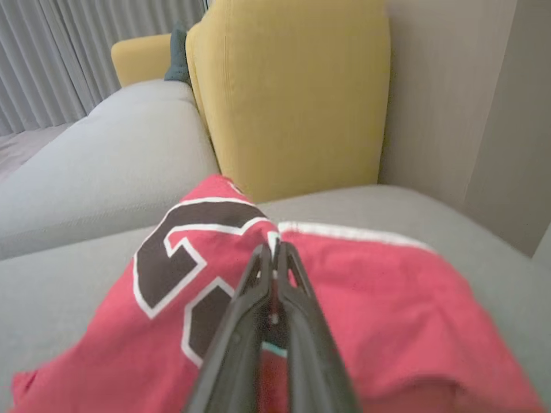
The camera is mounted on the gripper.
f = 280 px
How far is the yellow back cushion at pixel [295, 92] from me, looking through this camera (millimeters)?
457 mm.

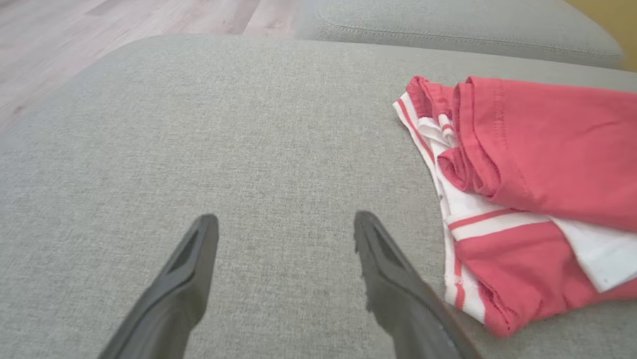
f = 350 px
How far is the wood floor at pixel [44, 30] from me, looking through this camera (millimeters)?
1259 mm.

